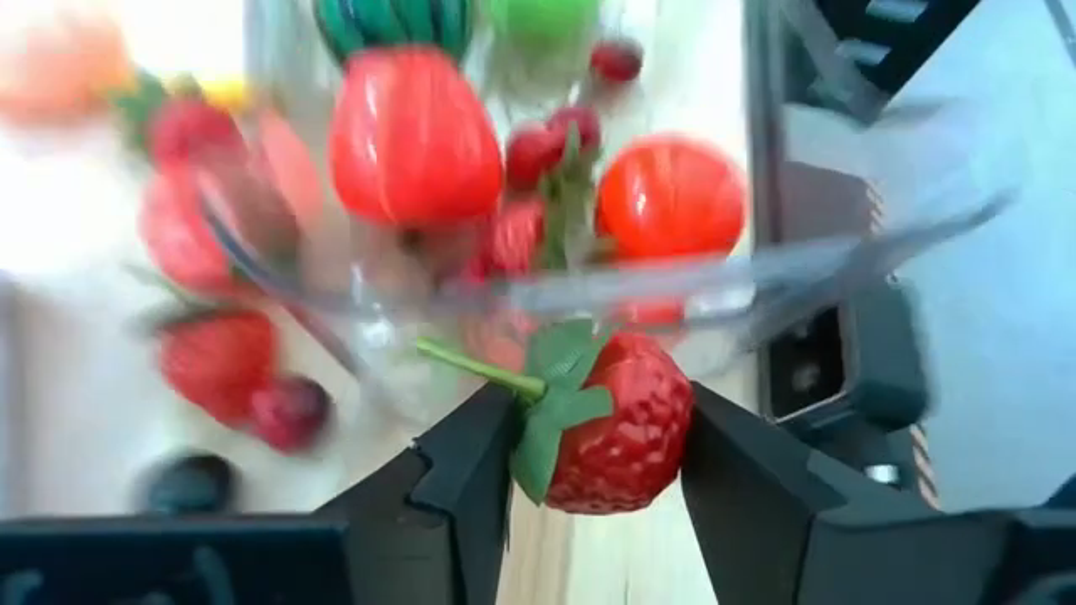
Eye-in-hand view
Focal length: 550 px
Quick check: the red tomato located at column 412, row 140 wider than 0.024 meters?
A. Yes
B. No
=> A.
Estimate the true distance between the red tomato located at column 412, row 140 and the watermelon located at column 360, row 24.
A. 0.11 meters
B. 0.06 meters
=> B.
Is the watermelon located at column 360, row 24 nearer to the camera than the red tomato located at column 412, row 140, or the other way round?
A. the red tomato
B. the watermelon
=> A.
